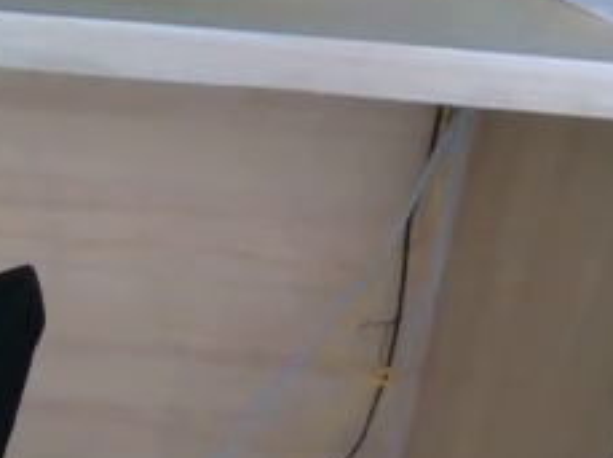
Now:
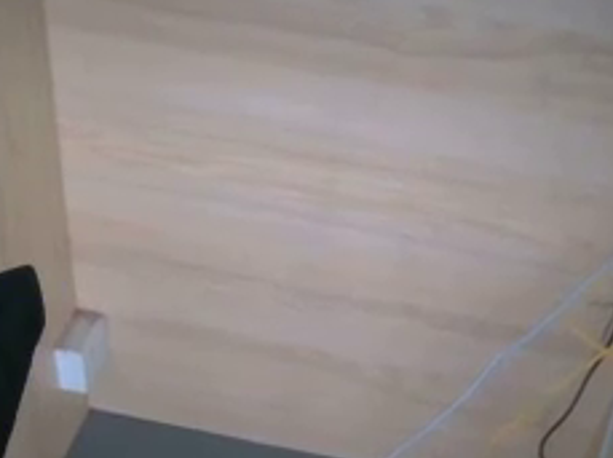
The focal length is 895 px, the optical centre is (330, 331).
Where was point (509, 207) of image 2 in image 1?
[251, 232]
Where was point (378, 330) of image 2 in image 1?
[147, 373]
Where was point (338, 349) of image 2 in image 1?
[110, 397]
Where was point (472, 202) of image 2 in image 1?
[210, 231]
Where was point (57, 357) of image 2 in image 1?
out of view
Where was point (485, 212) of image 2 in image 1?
[227, 241]
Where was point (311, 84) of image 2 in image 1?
out of view
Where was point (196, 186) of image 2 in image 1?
out of view
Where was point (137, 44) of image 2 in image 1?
out of view
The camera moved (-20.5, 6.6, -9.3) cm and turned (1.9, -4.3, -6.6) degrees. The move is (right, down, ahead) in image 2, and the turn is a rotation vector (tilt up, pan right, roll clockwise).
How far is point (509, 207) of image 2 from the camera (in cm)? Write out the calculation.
Match in image 1: (251, 232)
Lens distortion: small
With the camera's turn undone = (251, 232) rotated by (-1.9, 4.3, 6.6) degrees = (328, 258)
Shift in x = 328 - 509 = -181 px
Pixels from centre = 328 - 330 = -2 px
Depth = (focal length * move right - pixels from centre * move ahead) / shift = (895 * (-20.5) - (-2) * (-9.3)) / (-181) = (-18347.5 - 18.6) / (-181) = -18366.1 / (-181) = 101.5 cm
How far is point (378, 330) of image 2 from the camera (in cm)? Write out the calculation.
Match in image 1: (147, 373)
Lens distortion: small
With the camera's turn undone = (147, 373) rotated by (-1.9, 4.3, 6.6) degrees = (210, 385)
Shift in x = 210 - 378 = -168 px
Pixels from centre = 210 - 330 = -120 px
Depth = (focal length * move right - pixels from centre * move ahead) / shift = (895 * (-20.5) - (-120) * (-9.3)) / (-168) = (-18347.5 - 1116) / (-168) = -19463.5 / (-168) = 115.9 cm
